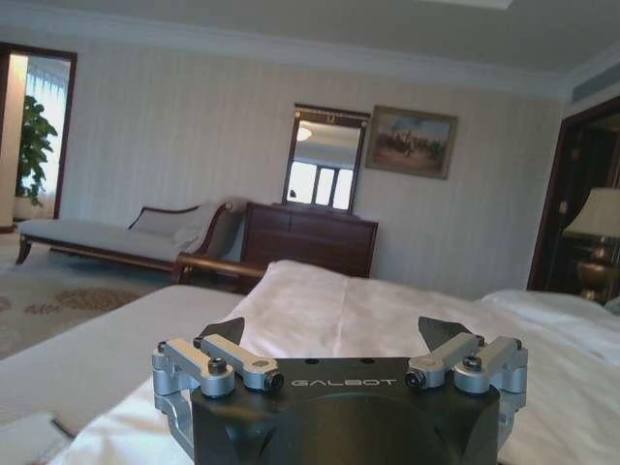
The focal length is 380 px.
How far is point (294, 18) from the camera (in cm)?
323.4
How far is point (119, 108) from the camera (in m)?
3.90
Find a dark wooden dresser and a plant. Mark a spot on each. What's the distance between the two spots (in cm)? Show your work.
Dark wooden dresser: at (332, 241), depth ≈ 335.1 cm
Plant: at (37, 128), depth ≈ 455.2 cm
Difference in the image plane ≈ 374.0 cm
Depth difference = 455.2 - 335.1 = 120.1 cm
Distance = sqrt(difference in the image plane^2 + depth difference^2) = sqrt(374.0^2 + 120.1^2) = 392.8 cm
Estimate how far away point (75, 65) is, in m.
3.90
